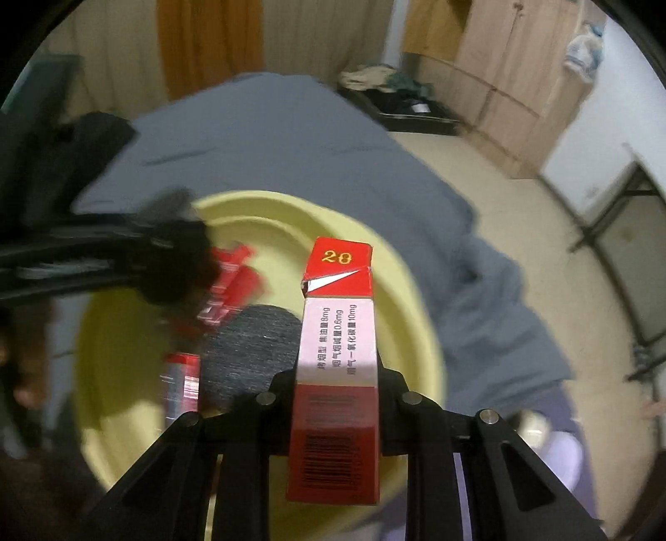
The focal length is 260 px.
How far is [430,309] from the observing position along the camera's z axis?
0.234 metres

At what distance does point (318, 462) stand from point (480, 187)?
1.652m

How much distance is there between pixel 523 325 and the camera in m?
0.226

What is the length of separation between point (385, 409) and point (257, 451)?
0.045 m

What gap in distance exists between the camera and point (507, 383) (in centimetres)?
19.9

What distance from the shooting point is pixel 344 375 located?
8.7 centimetres

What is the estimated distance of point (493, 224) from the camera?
44.00 inches

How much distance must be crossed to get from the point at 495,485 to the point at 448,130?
2.018 metres

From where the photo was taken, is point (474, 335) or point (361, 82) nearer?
point (474, 335)

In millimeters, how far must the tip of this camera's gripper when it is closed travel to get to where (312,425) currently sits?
56

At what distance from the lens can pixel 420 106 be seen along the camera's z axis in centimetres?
140.3

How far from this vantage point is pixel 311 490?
0.062 metres

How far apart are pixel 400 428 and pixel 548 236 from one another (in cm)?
171.8

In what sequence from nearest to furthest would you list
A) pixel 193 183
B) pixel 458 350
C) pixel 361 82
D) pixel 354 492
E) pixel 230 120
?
1. pixel 354 492
2. pixel 458 350
3. pixel 193 183
4. pixel 230 120
5. pixel 361 82

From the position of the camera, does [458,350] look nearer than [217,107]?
Yes

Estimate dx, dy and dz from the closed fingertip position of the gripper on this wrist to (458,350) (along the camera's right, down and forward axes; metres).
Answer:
(0.118, 0.020, 0.094)

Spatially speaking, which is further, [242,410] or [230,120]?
[230,120]

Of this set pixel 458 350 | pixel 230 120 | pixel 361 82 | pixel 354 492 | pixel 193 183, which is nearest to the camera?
pixel 354 492

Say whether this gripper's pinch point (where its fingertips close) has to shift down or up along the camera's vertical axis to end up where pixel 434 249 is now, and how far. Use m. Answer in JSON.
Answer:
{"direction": "up", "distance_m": 0.083}

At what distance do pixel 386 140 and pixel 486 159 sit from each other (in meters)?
1.543

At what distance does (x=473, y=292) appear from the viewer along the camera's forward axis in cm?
24.2

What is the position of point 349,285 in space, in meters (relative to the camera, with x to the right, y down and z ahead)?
(0.008, -0.003, 0.116)

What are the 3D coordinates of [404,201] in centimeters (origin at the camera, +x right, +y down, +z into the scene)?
(9.1, -11.5, 31.0)

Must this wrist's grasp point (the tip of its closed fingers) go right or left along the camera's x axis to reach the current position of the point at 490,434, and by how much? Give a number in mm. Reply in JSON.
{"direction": "right", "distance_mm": 48}

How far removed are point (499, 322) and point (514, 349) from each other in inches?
1.32

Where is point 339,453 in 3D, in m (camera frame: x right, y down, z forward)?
(0.002, 0.049, 0.068)

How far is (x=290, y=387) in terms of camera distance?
93mm
